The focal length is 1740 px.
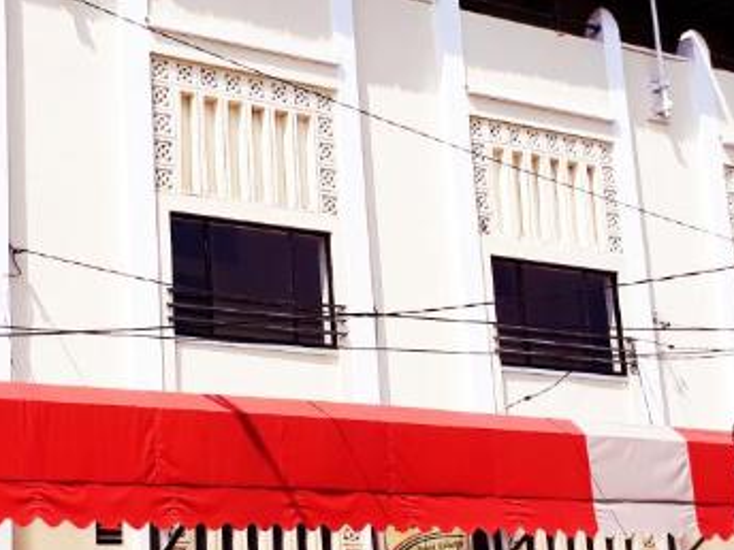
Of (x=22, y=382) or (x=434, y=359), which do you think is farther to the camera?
(x=434, y=359)

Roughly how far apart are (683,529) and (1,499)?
24.7 feet

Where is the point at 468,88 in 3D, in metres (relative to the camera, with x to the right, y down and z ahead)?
(1.31, -2.41, 22.54)

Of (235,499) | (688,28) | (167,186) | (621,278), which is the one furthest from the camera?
(688,28)

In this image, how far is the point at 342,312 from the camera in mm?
20363

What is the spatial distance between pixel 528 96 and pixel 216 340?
6.15 metres

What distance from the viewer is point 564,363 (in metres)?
22.3

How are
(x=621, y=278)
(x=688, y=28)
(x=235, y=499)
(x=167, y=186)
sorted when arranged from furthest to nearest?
(x=688, y=28) → (x=621, y=278) → (x=167, y=186) → (x=235, y=499)

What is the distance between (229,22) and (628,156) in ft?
20.7

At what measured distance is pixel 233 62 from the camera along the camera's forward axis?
2045cm

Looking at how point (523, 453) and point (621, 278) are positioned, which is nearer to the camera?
point (523, 453)

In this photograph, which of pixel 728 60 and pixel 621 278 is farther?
pixel 728 60

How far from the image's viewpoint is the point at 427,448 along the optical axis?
16.8 metres

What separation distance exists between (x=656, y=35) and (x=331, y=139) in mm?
5637

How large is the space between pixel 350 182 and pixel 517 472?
4972 millimetres

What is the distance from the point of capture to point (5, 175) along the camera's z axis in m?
18.0

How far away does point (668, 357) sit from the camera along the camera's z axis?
76.4ft

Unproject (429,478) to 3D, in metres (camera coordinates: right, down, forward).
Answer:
(0.60, 1.95, 16.77)

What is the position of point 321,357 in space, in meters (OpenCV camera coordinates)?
(-0.53, 0.94, 20.10)

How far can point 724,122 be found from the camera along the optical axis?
83.4 ft

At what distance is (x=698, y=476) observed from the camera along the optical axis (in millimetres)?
18641

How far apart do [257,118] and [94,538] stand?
18.3ft

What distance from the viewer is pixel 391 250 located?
2117 cm
